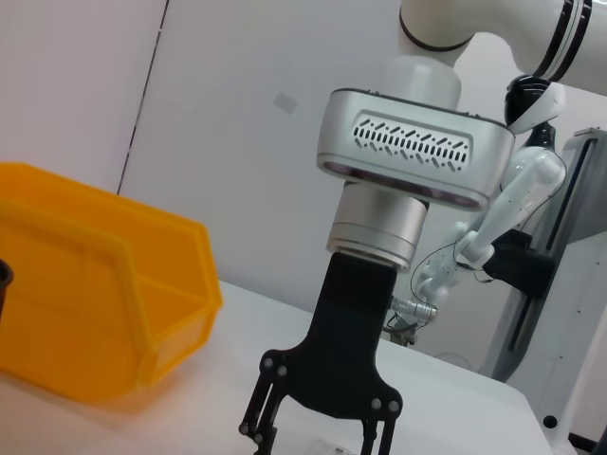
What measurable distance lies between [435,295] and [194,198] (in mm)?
1159

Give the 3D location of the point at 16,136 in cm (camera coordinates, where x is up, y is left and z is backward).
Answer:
(9.3, 27.9, -58.1)

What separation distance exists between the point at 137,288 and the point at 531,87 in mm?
1799

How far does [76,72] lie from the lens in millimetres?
642

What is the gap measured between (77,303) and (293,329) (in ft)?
1.111

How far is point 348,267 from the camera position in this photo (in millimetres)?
365

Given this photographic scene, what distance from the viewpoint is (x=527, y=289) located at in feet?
6.091

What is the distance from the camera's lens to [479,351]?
2.193 m

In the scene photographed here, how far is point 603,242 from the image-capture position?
1760mm

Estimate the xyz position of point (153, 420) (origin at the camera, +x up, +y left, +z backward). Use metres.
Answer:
(-0.130, 0.097, -0.395)

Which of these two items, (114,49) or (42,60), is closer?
(42,60)

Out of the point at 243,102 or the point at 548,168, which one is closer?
the point at 243,102

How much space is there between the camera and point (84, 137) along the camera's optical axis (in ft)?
2.303

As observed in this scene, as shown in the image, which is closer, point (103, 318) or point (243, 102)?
point (103, 318)

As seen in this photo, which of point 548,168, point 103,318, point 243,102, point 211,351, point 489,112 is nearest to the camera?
point 103,318

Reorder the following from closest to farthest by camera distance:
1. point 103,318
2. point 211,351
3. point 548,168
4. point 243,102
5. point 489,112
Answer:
1. point 103,318
2. point 211,351
3. point 243,102
4. point 548,168
5. point 489,112

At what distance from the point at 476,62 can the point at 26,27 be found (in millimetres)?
1945

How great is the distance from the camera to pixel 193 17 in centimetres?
78.0

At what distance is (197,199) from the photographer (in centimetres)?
81.1

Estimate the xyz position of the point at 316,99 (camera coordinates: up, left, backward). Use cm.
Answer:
(17.4, -2.6, -76.7)

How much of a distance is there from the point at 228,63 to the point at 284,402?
480 mm

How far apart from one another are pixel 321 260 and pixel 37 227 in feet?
1.546

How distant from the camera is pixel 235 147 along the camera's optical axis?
2.602 ft
